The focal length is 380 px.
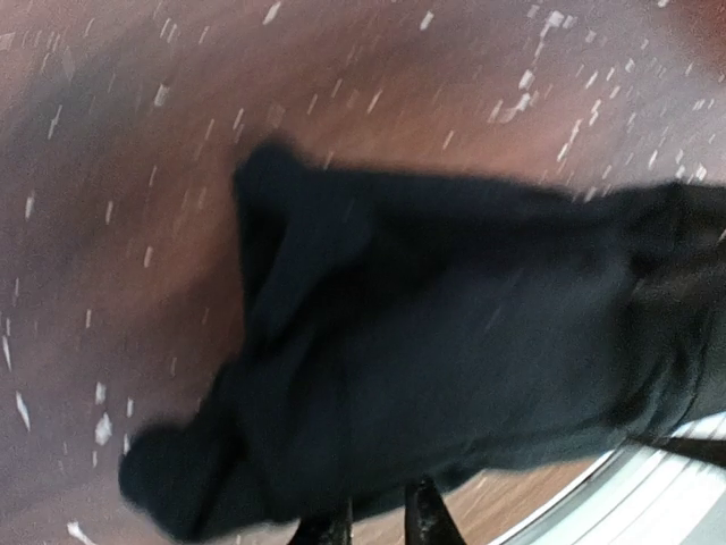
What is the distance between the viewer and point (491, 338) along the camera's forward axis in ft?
0.375

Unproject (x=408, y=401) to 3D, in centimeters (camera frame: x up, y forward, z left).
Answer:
(-3.5, 10.9, -1.0)

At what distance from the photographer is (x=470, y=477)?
12.4 cm

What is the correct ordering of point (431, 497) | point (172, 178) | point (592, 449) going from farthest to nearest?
point (592, 449) > point (172, 178) > point (431, 497)

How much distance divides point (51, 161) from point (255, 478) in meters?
0.125

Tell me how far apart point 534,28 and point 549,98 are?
1.24 inches

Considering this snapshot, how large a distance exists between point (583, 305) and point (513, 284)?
0.101 feet

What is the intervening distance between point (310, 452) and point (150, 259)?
0.076m

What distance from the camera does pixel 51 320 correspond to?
97 mm

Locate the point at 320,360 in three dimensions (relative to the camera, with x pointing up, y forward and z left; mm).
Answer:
(-22, 107, 15)

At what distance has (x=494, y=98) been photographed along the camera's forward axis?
11.9 cm

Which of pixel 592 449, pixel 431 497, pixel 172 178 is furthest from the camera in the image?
pixel 592 449

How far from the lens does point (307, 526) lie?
0.069 meters

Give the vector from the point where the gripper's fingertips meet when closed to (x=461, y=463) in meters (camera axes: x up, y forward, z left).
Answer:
(-0.009, 0.025, -0.029)

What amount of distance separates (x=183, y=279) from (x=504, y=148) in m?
0.113

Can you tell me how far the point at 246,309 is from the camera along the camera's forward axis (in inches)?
4.32

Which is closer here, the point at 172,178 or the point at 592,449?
the point at 172,178

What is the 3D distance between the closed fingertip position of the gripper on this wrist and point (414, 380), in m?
0.031

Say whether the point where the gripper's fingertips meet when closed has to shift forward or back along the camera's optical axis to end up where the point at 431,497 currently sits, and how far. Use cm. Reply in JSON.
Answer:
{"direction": "back", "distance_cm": 1.7}

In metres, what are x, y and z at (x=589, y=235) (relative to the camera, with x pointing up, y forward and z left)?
(0.017, 0.124, -0.079)

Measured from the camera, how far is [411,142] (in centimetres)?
11.5

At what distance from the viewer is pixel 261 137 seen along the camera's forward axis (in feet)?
0.348

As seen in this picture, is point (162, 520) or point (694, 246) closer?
point (162, 520)

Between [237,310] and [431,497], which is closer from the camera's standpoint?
[431,497]

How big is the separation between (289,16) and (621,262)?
146 millimetres

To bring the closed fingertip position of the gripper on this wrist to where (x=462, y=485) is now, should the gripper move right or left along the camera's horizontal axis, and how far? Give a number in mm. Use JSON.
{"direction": "right", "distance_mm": 32}

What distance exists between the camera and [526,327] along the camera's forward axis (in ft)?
0.383
